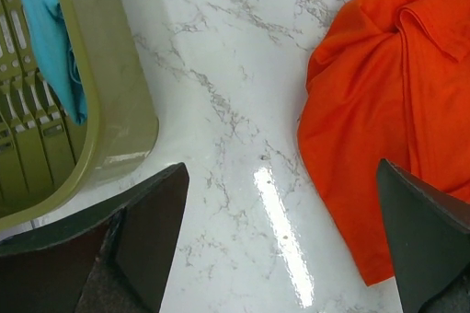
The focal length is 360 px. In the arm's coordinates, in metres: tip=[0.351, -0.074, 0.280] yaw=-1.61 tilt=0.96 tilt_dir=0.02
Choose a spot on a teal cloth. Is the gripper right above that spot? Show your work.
Teal cloth: at (51, 41)
Where the gripper would land: (303, 160)
Gap right in the picture ~ -0.212 m
Gap up in the picture ~ 0.104 m
Picture right, in the arm's axes = (cos(yaw), sin(yaw)) = (cos(-1.61), sin(-1.61)) = (-0.039, -0.999)
Picture up, in the arm's axes = (-sin(yaw), cos(yaw)) = (0.999, -0.039)
Move = gap right * picture right + gap up * picture up = -0.212 * (-0.039, -0.999) + 0.104 * (0.999, -0.039) = (0.112, 0.208) m
Goal = tip + move = (0.351, -0.074) + (0.112, 0.208) = (0.463, 0.134) m
Length of the move = sqrt(0.112**2 + 0.208**2) = 0.236 m
Lined up (within 0.02 m)? 0.236 >= 0.02, so no
